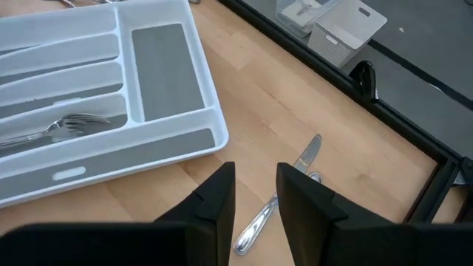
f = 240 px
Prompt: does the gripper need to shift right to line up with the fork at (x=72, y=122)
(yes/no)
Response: no

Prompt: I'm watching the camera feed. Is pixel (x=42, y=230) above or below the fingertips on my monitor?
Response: below

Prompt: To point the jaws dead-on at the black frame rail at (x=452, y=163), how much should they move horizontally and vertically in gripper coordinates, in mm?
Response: right 321 millimetres, down 116 millimetres

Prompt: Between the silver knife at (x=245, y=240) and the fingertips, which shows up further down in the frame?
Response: the silver knife at (x=245, y=240)

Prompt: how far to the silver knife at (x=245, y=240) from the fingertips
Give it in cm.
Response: 24.3 centimetres

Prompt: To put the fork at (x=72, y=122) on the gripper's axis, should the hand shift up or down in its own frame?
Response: down

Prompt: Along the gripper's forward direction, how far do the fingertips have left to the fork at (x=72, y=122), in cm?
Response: 23.3 centimetres

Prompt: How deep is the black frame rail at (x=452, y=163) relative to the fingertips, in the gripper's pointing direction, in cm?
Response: 23.1 centimetres

